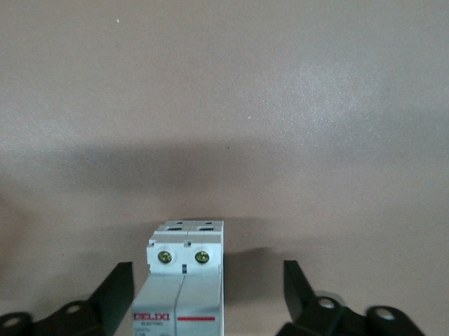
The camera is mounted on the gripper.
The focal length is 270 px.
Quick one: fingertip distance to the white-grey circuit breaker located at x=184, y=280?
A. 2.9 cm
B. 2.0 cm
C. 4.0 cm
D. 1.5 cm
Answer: C
